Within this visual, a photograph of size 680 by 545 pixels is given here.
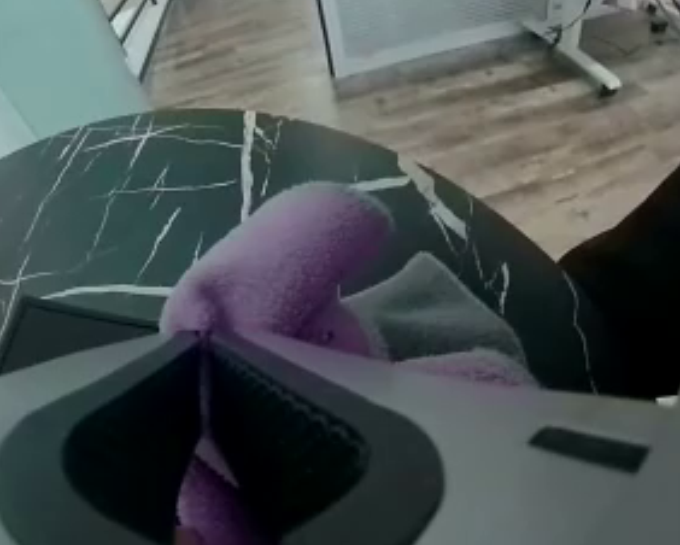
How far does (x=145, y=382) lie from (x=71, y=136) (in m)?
0.394

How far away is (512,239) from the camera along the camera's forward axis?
217 mm

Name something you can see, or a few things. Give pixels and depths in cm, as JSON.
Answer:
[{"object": "cloth", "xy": [283, 261], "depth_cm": 13.5}, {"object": "dark slab", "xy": [56, 321], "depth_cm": 10.0}]

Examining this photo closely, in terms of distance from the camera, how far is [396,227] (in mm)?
228

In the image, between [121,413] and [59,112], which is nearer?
[121,413]

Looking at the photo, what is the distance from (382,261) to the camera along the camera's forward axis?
218mm

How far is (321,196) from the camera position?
5.61 inches

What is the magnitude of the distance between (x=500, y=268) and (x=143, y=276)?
212mm

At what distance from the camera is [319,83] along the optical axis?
1.515 metres

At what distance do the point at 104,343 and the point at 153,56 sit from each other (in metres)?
2.585

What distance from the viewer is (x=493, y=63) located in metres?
1.452

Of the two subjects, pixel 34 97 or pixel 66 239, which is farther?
pixel 34 97

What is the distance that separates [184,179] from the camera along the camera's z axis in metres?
0.265

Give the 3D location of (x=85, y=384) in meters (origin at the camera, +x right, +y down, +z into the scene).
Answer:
(-0.052, 0.028, 0.068)

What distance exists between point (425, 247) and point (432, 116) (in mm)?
1268

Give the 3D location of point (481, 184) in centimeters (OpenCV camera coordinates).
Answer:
(44.7, -25.1, 116.1)

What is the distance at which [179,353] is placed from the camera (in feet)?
0.324

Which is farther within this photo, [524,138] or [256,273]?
[524,138]
